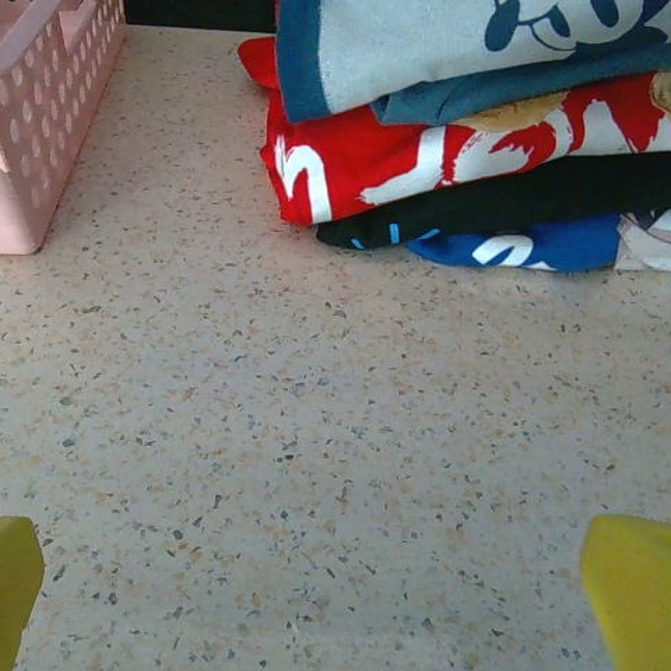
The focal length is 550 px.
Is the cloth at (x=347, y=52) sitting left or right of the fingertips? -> right
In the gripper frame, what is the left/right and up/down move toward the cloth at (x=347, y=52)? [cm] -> right by 1.5cm / up by 7.9cm
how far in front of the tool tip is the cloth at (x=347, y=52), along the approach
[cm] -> 16.1cm
